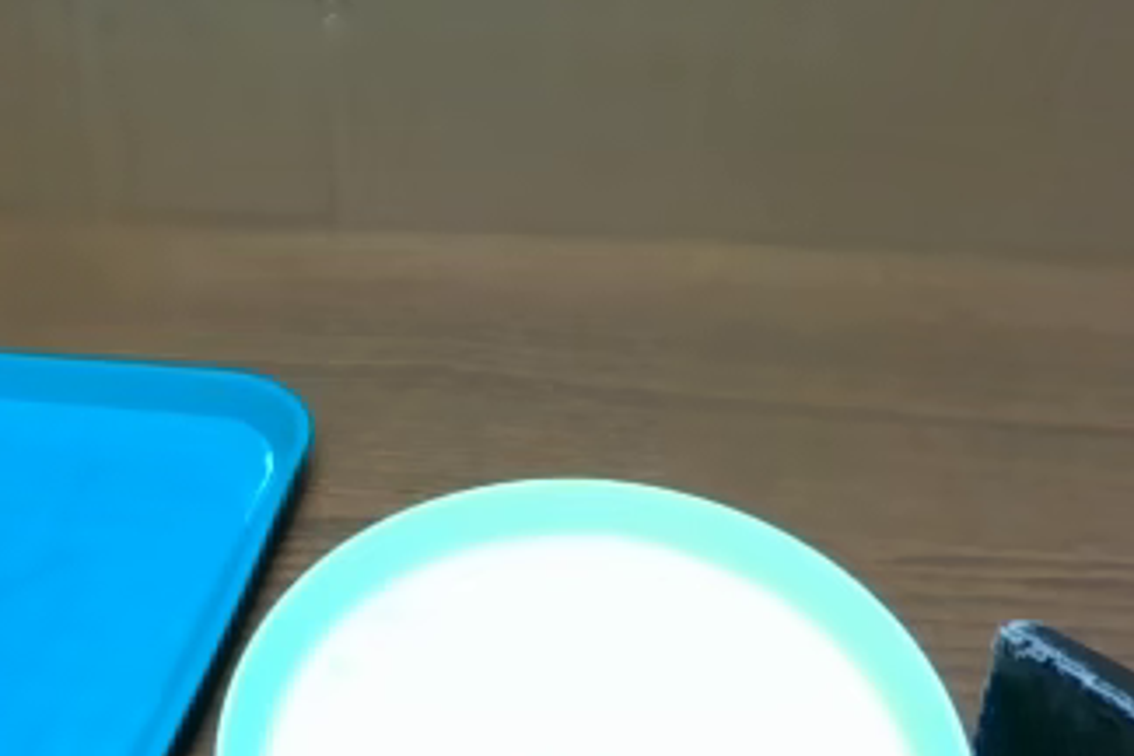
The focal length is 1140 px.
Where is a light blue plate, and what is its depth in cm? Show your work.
Location: (600, 687)
Edges: (229, 689), (946, 689)
Apparent size = 946 - 229 = 717 px
Actual size ~ 18.9 cm
Distance from the camera = focal length * actual size / apparent size = 1140 * 18.9 / 717 = 30.1 cm
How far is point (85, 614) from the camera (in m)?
0.366
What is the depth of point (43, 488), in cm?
42.9
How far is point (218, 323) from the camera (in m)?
0.553
